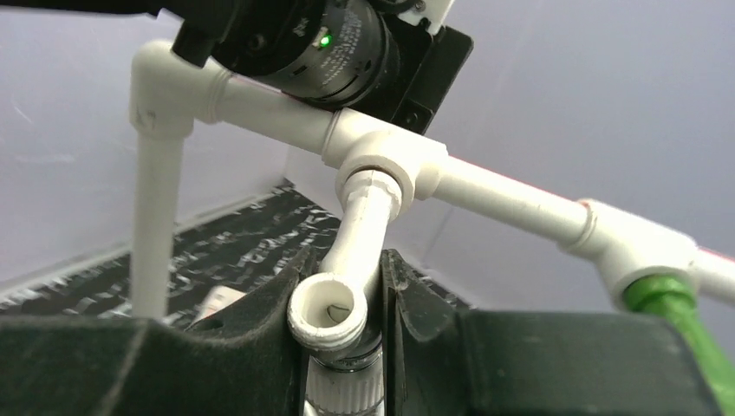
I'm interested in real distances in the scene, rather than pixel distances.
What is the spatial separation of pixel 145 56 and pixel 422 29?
0.473ft

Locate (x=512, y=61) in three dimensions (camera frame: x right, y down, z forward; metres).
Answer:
(0.235, -0.246, 0.609)

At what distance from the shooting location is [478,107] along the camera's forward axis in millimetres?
654

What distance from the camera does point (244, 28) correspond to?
129mm

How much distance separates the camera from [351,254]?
0.134 metres

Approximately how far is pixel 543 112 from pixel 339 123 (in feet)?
1.733

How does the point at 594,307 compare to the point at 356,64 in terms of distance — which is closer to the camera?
the point at 356,64

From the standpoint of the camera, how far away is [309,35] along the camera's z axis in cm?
12.8

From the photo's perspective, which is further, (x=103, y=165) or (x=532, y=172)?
(x=532, y=172)

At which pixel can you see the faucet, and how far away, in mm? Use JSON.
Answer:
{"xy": [329, 316], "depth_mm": 113}

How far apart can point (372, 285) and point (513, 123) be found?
1.933ft

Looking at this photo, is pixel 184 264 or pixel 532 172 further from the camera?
pixel 532 172

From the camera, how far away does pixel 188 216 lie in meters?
0.744

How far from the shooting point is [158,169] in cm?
20.6

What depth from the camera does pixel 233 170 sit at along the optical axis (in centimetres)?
78.1

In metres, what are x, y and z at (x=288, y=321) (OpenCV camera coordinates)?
(-0.021, 0.029, 0.097)

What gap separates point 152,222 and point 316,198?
658 millimetres

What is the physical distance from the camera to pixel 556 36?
0.569 meters
